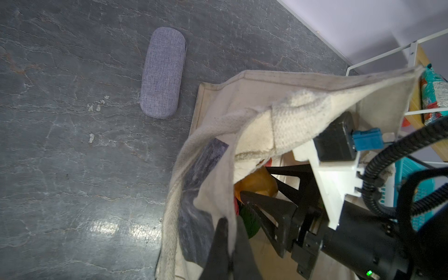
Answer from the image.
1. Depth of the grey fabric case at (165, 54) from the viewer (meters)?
I'd say 0.282 meters.
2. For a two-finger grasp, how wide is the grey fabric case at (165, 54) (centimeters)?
The grey fabric case at (165, 54): about 6.4 centimeters.
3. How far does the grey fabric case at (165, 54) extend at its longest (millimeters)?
It measures roughly 159 millimeters.
